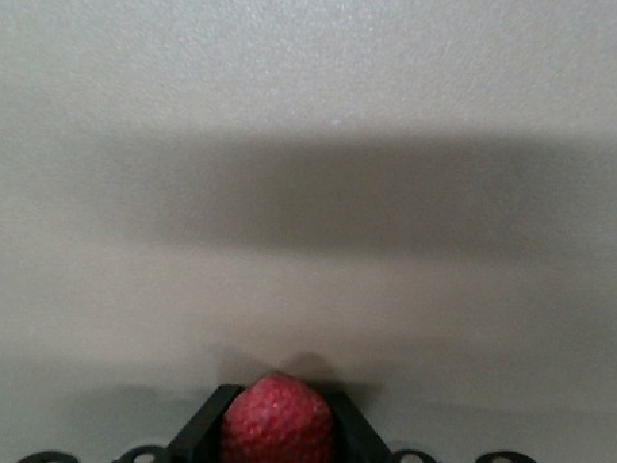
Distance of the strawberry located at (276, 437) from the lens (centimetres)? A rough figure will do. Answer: around 12 centimeters
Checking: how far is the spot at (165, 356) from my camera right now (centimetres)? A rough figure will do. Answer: around 15 centimeters
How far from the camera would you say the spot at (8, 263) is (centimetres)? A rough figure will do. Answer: around 15 centimeters
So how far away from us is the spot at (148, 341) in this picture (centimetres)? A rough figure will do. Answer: around 15 centimeters
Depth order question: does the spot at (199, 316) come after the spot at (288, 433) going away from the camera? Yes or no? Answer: yes
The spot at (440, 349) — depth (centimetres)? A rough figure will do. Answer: around 14 centimeters
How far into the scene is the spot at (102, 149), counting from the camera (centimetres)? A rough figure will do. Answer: around 13 centimeters
